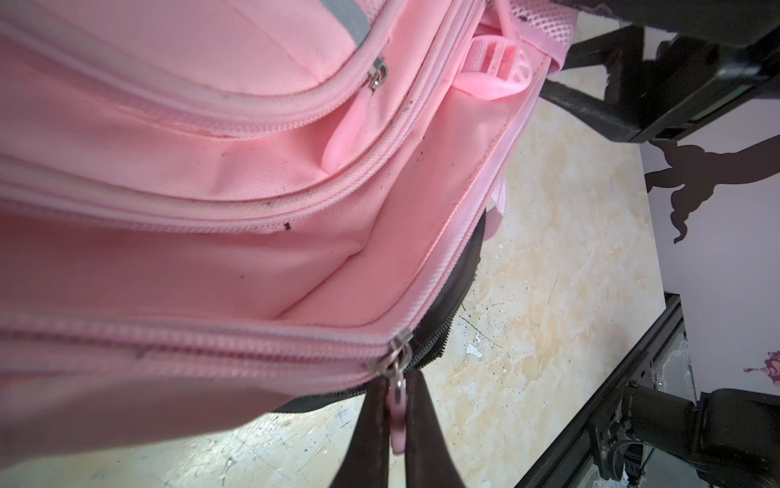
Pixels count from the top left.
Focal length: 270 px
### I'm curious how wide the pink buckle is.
35 millimetres

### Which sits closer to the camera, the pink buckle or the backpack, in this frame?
the backpack

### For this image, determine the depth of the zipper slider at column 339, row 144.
106 millimetres

